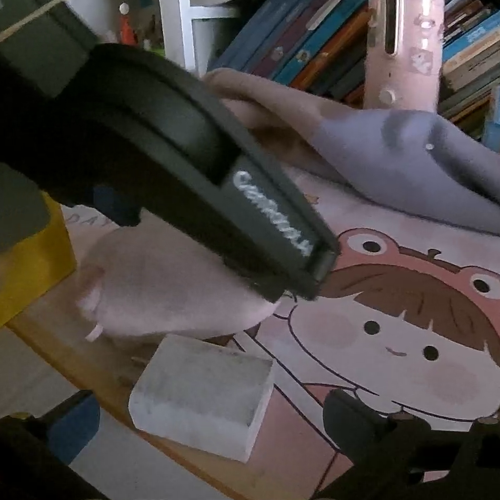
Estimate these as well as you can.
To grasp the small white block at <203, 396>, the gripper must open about 5.3 cm.
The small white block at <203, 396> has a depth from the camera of 15.3 cm.
